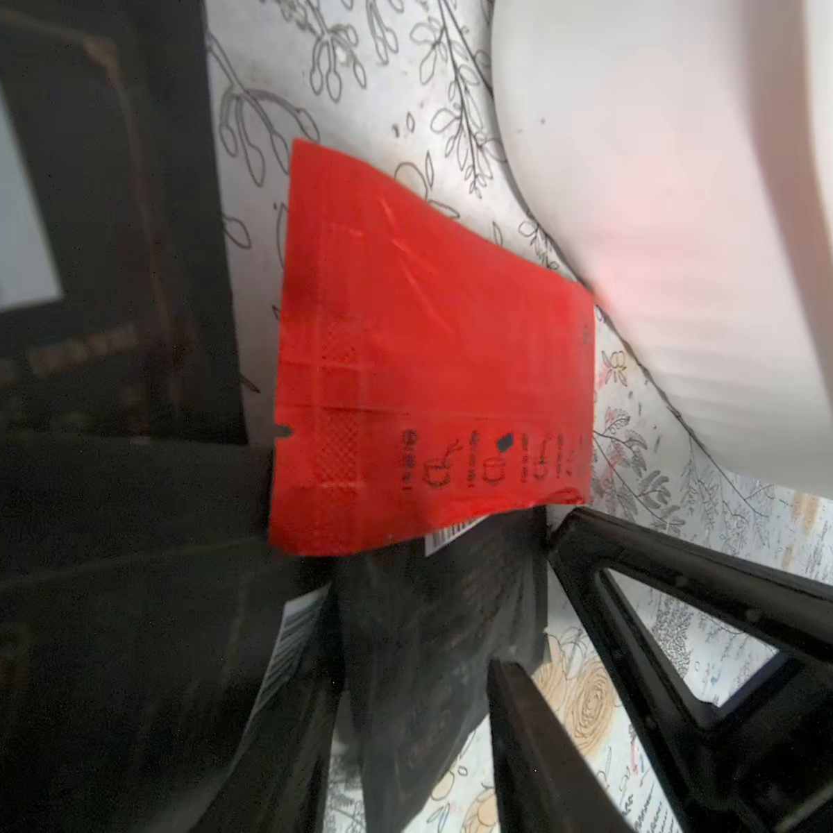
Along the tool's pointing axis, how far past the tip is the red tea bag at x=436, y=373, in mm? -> 14 mm
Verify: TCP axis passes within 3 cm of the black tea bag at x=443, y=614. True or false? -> true
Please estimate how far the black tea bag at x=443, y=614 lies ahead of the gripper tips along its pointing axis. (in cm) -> 1.1 cm
